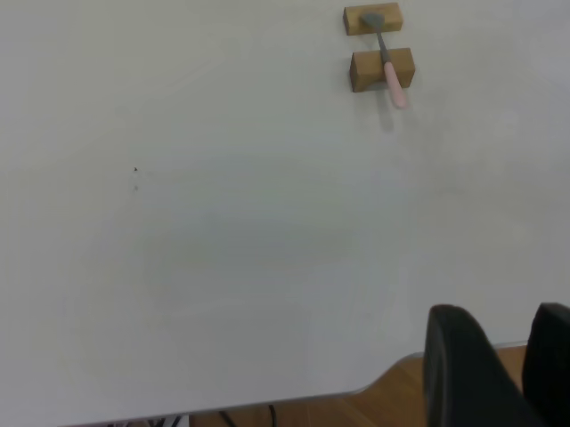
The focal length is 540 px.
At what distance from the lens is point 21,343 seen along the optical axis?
0.464 metres

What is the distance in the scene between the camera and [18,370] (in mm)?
454

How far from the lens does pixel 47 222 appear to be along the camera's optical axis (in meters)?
0.515

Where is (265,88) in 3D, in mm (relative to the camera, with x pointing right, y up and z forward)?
(-27, 142, 587)

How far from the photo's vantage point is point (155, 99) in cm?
58.0

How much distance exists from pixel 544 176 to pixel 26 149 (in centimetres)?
51.3

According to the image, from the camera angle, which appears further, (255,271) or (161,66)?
(161,66)

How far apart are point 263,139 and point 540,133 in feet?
0.926

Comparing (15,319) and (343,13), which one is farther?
(343,13)

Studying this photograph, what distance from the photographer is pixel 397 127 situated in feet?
1.852

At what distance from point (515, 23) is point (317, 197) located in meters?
0.324

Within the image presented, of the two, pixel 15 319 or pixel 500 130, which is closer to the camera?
pixel 15 319

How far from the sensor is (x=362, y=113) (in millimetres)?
572

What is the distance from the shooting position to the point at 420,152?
0.550 meters

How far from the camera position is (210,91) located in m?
0.585

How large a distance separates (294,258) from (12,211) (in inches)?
10.65

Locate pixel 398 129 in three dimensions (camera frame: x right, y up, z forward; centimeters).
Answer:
(11.1, 9.4, 56.3)

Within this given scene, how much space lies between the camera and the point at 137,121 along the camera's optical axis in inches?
22.31

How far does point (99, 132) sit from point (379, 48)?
0.317m

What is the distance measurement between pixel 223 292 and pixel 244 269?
0.028 meters

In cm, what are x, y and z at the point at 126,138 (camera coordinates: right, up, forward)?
(-16.7, 8.3, 55.8)
